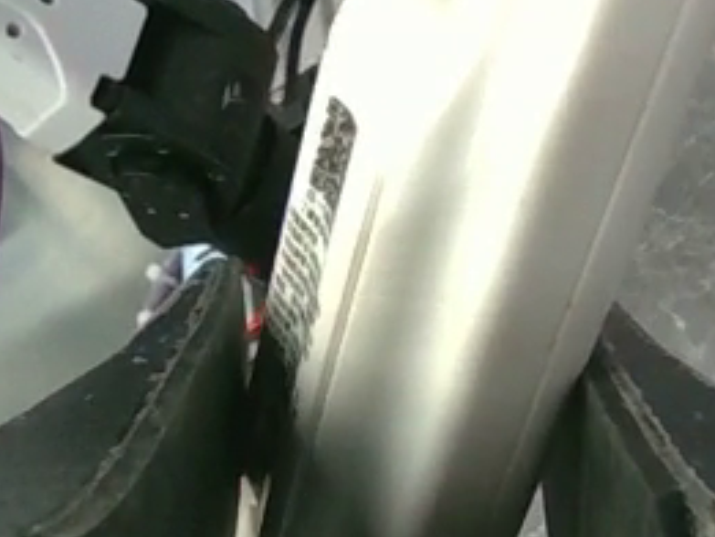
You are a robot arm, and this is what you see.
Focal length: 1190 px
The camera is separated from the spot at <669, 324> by 432 mm.
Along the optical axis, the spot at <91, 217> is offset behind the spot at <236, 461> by 560 mm.
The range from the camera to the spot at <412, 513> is 112 mm.
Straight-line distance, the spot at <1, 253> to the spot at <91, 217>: 78 mm.
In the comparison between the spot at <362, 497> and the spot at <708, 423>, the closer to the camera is the spot at <708, 423>.
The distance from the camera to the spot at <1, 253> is 731 mm.
